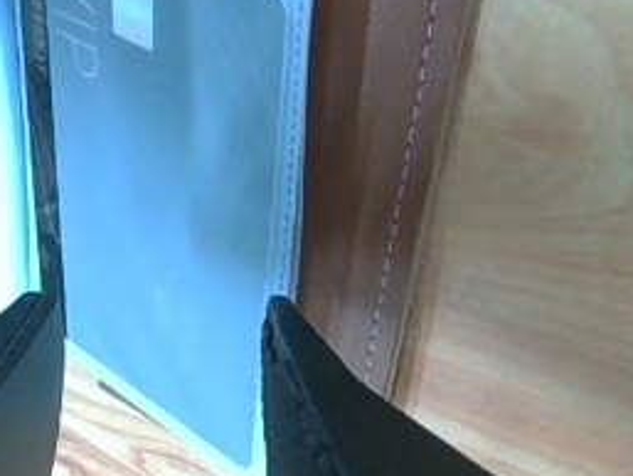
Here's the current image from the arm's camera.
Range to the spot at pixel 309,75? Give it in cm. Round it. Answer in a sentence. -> In this image, the depth of the spot at pixel 309,75 is roughly 14 centimeters.
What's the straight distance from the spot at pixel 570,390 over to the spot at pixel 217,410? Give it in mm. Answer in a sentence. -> The direct distance between the spot at pixel 570,390 and the spot at pixel 217,410 works out to 63 millimeters.
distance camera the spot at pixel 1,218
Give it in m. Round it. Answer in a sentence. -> The z-distance from the camera to the spot at pixel 1,218 is 0.19 meters.
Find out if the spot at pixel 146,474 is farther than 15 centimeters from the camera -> yes
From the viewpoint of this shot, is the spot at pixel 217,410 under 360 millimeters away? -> yes
